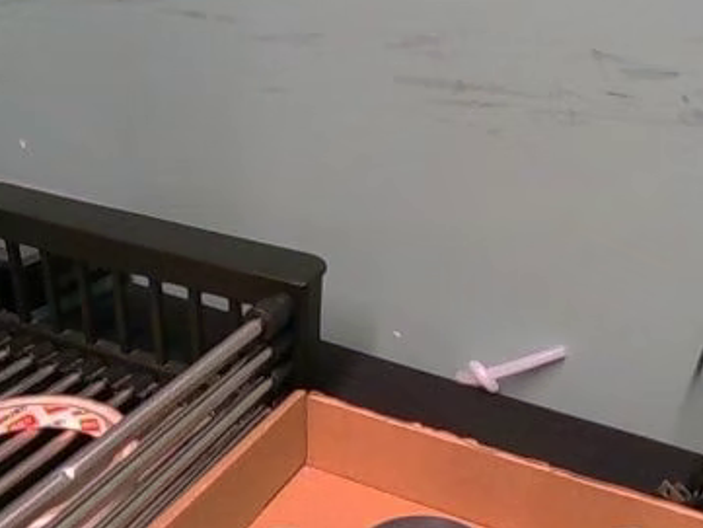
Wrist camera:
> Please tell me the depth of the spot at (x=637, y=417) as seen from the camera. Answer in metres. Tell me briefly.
It's 0.396 m away.
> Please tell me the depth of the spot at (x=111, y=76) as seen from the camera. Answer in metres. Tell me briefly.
It's 0.495 m away.
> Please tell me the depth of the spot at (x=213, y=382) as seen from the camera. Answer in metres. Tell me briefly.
It's 0.311 m away.
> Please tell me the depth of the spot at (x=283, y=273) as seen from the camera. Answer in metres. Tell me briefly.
It's 0.351 m away.
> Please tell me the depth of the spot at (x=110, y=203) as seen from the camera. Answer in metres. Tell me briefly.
It's 0.537 m away.
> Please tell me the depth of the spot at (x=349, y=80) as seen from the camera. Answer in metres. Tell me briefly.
It's 0.414 m away.
